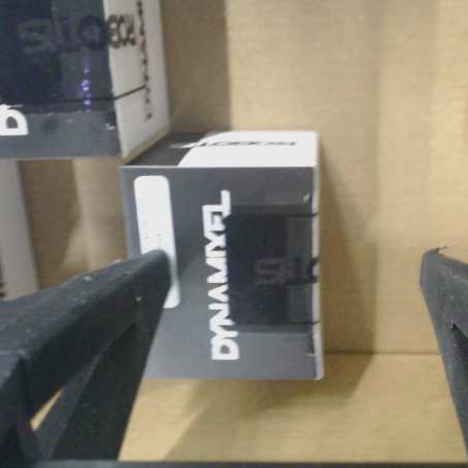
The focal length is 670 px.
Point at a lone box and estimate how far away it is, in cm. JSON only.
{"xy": [228, 258], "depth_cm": 16.3}
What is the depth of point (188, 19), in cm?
19.3
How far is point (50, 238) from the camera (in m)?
0.218
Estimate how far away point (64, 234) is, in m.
0.218
